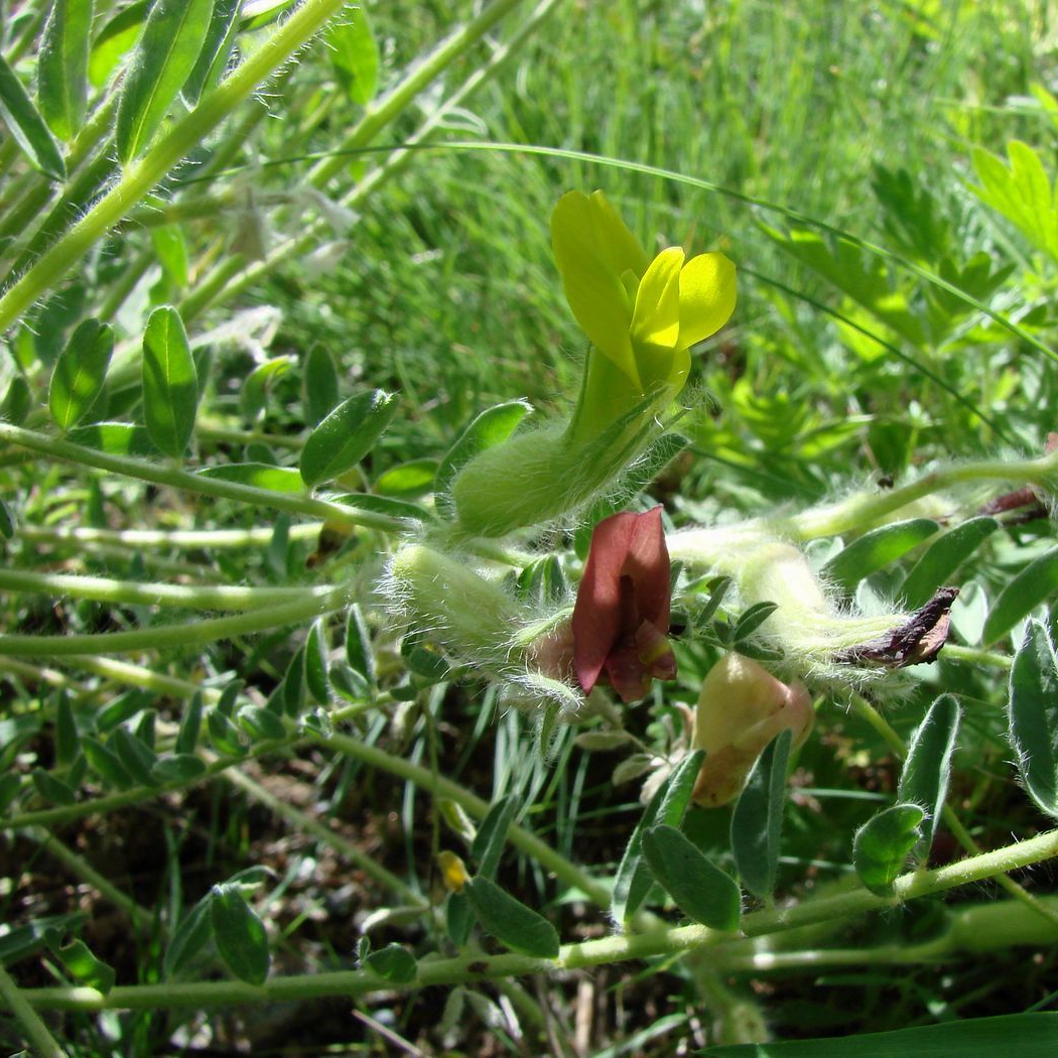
Any idea how far the yellow flower near (635, 298) is from the yellow petal near (592, 277), in millimetres? Return JSON.
=> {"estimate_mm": 4}
The yellow petal near (592, 277) — how wide is it in reality, in millimetres? Return JSON.
=> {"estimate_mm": 6}
How far should the jaws open to grab the yellow flower near (635, 298), in millimetres? Return JSON.
=> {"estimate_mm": 13}
Does the dark red flower near (625, 607) measure less than 19 mm from side to side? Return JSON.
=> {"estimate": true}
Depth reading at the yellow petal near (592, 277), in millimetres? Return JSON.
=> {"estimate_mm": 142}
